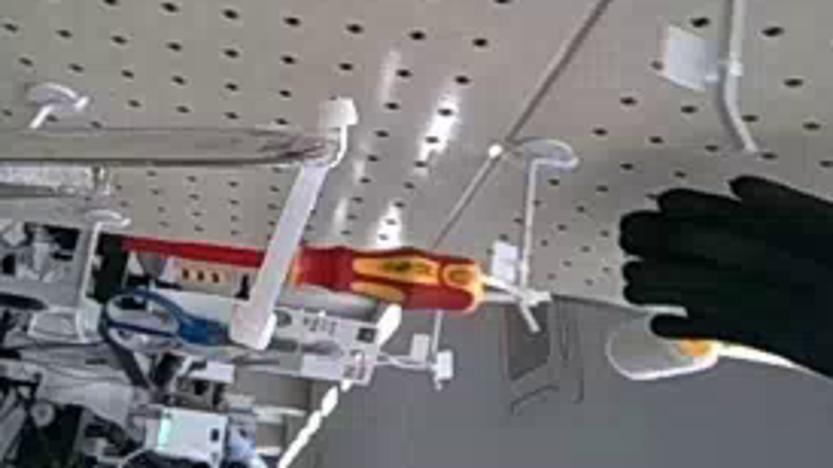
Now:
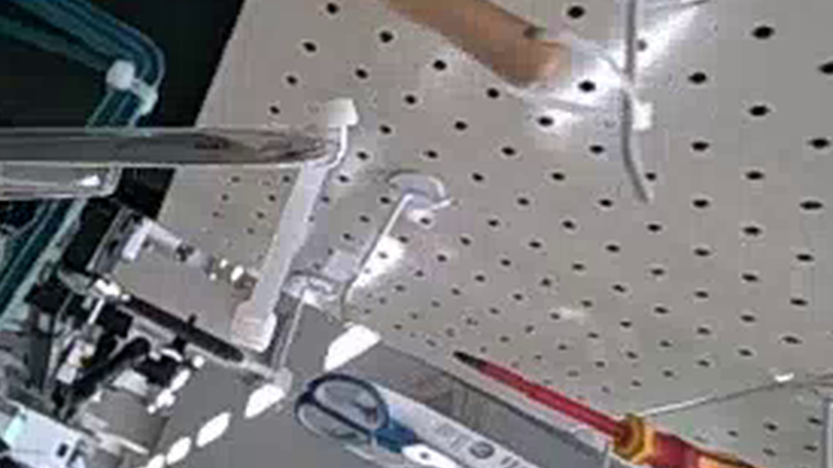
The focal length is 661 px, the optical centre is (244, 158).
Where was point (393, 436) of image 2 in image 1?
[197, 330]
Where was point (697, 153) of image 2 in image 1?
out of view
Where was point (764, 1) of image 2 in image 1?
out of view
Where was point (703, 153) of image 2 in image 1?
out of view
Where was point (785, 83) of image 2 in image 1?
out of view
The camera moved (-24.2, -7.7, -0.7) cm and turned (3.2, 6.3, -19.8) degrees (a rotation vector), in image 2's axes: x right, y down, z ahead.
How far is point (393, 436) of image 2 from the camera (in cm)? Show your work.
Same point in image 1: (197, 330)
Lens distortion: small
Without the rotation = (197, 330) rotated by (-3.2, -6.3, 19.8) degrees = (59, 333)
Shift in x = 59 - 393 = -334 px
Pixels from centre = 59 - 244 = -185 px
Depth = (focal length * move right - pixels from centre * move ahead) / shift = (661 * (-24.2) - (-185) * (-0.7)) / (-334) = (-15996.2 - 129.5) / (-334) = -16125.7 / (-334) = 48.3 cm
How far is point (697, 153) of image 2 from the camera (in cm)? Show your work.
Same point in image 1: out of view, so can't triangulate
Depth: about 29.7 cm
